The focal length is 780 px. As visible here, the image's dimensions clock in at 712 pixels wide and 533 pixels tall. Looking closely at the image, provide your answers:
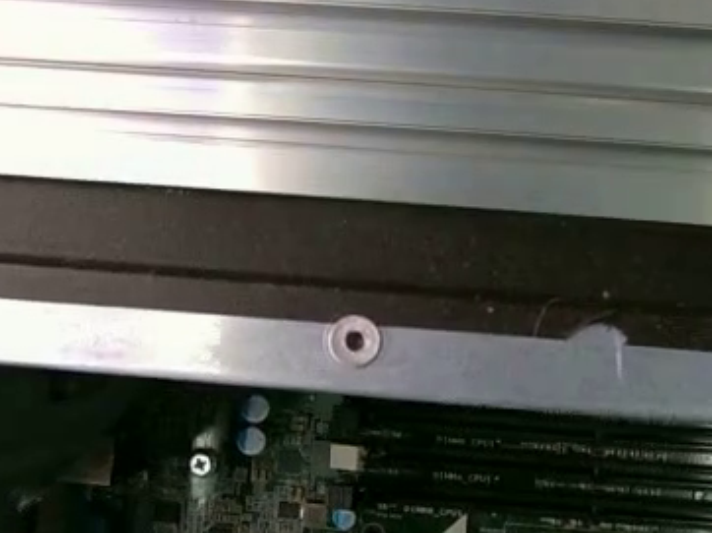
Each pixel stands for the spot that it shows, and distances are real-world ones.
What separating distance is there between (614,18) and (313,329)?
0.218 m

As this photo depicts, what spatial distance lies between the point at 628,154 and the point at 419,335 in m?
0.204

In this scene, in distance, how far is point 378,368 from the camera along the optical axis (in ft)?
0.244

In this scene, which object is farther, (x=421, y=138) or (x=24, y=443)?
(x=421, y=138)

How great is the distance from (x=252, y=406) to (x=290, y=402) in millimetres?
13

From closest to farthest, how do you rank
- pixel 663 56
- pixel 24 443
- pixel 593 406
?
pixel 593 406 → pixel 24 443 → pixel 663 56

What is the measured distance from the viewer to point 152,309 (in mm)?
76

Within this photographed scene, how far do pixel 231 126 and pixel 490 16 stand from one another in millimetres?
95

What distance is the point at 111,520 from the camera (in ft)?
0.718

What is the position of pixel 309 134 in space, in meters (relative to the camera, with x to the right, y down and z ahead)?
(-0.015, -0.045, 0.265)

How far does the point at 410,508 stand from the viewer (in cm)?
21.7

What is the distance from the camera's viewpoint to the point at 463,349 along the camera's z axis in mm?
74

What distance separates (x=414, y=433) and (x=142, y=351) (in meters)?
0.150

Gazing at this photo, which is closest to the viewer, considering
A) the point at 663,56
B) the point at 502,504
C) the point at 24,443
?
the point at 24,443

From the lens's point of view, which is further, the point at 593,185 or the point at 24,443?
the point at 593,185

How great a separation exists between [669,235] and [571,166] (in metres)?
0.192

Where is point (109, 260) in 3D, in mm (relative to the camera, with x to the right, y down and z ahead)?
(-24, -1, 76)

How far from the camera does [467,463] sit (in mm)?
216

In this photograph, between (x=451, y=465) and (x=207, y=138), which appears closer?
(x=451, y=465)

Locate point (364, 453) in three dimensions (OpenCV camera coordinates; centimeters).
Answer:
(0.2, 4.9, 20.6)

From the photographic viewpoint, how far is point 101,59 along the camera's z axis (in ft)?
0.878

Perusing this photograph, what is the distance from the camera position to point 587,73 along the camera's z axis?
0.255 m

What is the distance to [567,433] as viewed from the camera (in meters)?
0.215
